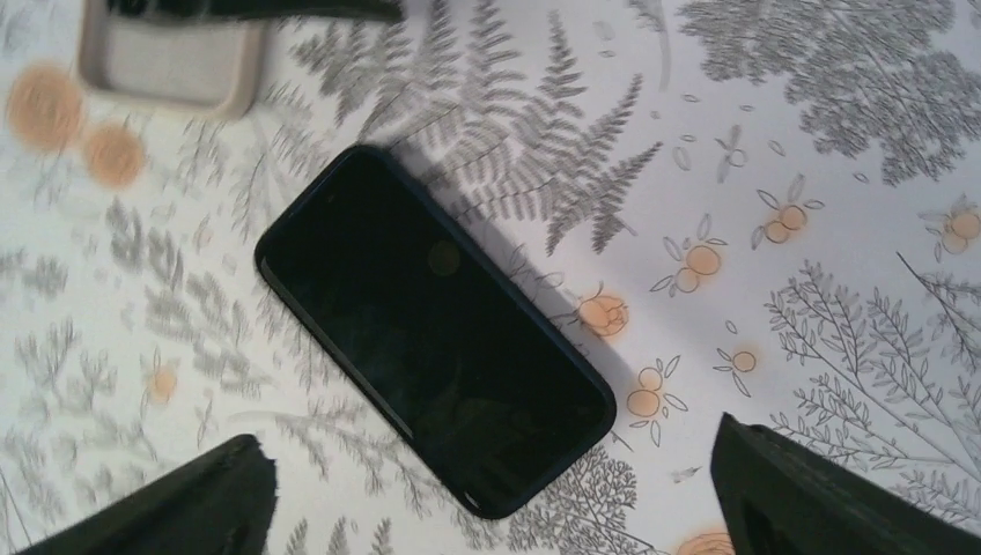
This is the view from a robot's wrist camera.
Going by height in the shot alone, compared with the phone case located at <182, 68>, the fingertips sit lower.
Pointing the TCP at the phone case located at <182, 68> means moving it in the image up.
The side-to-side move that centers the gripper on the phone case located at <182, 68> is 143 mm to the left.
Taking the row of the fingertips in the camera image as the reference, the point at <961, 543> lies below it.
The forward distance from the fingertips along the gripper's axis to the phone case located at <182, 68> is 160 mm.
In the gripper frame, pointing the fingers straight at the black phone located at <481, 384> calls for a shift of 9 mm to the left and 51 mm down.
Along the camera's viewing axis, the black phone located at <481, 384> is 199 mm out.
